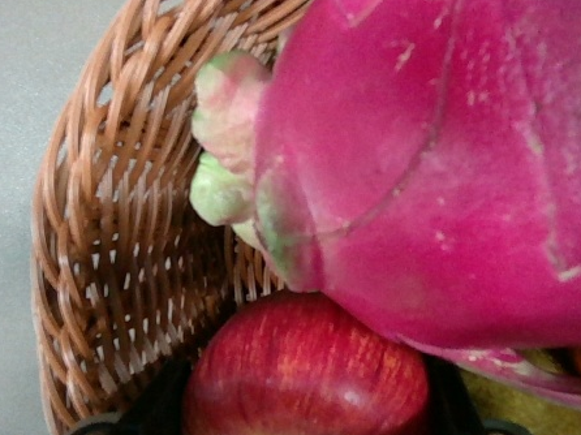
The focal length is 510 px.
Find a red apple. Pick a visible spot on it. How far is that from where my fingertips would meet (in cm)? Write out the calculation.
Where the fingertips would meet: pixel (311, 400), depth ≈ 16.4 cm
Red apple: pixel (306, 406), depth ≈ 11.6 cm
Ahead = object depth − fingertip depth = 11.6 − 16.4 = -4.8 cm
Right of the fingertips ≈ 0.2 cm
Down from the fingertips ≈ -1.7 cm
Total distance = √(ahead² + right² + down²) = √((-4.8)² + 0.2² + (-1.7)²) = 5.1 cm
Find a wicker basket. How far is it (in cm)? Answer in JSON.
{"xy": [119, 258], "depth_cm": 13.6}
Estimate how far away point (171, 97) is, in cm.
12.9
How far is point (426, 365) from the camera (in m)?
0.138
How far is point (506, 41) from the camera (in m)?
0.077
